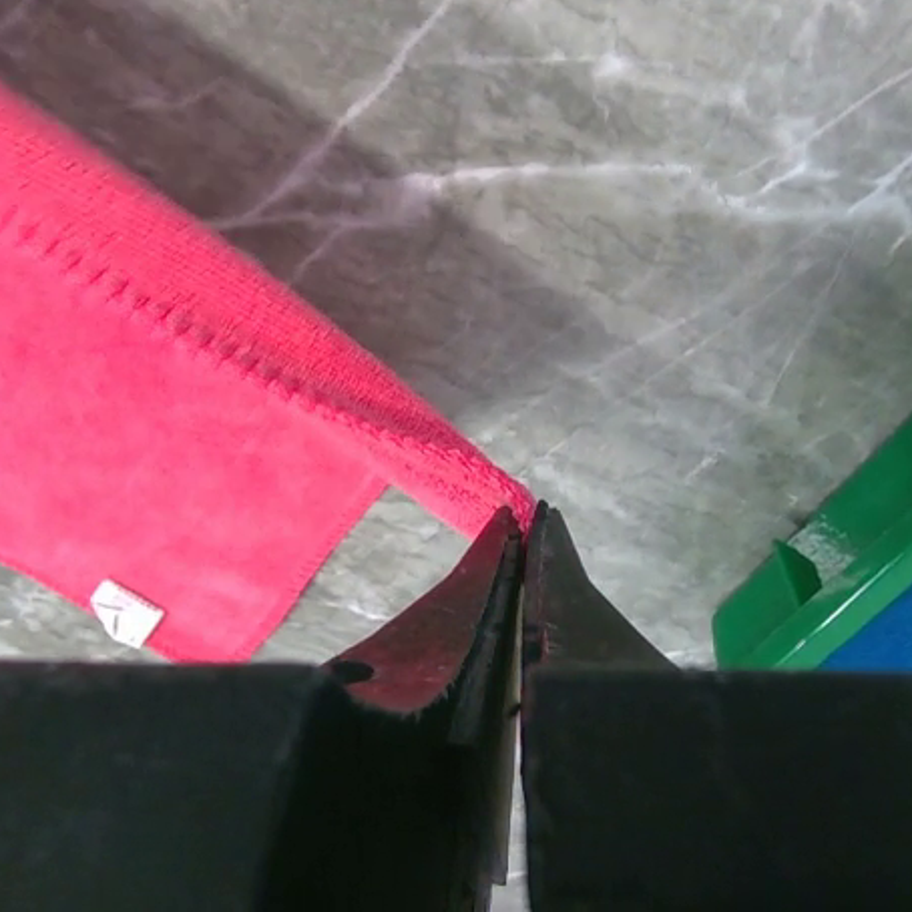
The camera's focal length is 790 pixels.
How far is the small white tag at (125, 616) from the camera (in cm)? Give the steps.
Actual size ≈ 2.5 cm
Edge pixels: (93, 597), (152, 632)
Size in pixels = √((152 - 93)² + (632 - 597)²) = 69 px
Distance = focal length × actual size / size in pixels = 790 × 2.5 / 69 = 28.6 cm
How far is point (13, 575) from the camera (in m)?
0.303
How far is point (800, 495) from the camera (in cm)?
27.9
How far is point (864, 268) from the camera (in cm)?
23.9
